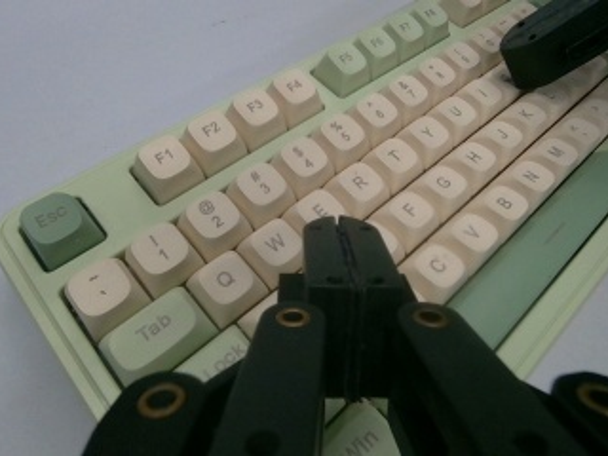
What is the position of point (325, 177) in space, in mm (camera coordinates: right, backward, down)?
(7, -144, -18)

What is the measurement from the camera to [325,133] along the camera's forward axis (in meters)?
0.148

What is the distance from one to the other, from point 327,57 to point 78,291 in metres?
0.126

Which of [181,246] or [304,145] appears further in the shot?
[304,145]

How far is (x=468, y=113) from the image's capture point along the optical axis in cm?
16.6

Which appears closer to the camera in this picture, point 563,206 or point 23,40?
point 563,206

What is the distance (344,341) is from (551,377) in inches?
4.09

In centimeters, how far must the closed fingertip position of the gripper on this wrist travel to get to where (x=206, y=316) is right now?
3.9

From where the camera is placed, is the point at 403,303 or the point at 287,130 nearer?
the point at 403,303

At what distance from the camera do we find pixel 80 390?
10.4cm

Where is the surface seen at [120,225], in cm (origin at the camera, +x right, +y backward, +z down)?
(-5.8, -12.9, -0.1)

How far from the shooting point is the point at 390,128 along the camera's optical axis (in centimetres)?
15.7

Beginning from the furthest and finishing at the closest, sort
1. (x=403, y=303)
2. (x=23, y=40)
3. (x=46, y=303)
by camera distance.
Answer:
(x=23, y=40)
(x=46, y=303)
(x=403, y=303)

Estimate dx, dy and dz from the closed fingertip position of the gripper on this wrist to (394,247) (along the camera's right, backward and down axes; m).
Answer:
(0.021, -0.018, 0.000)

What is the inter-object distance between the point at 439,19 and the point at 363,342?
0.175 meters

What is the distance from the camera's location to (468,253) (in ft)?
0.430

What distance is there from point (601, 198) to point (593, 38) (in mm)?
63

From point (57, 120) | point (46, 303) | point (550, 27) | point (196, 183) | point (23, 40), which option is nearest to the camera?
point (46, 303)

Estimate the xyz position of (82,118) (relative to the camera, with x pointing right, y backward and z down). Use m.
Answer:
(-0.106, -0.193, -0.053)

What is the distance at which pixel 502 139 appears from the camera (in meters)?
0.161

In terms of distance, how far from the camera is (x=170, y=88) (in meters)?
0.209

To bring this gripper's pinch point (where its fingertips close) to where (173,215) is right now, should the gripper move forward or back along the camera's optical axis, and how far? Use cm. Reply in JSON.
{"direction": "forward", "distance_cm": 2.0}

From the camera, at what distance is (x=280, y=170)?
0.141 metres

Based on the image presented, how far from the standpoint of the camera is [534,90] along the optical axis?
181 mm

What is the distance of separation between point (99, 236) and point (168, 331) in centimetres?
4.0

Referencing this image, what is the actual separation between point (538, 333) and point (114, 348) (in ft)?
0.400

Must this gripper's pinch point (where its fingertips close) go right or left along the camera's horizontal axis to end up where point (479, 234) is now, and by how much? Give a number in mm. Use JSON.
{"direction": "right", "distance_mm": 50}
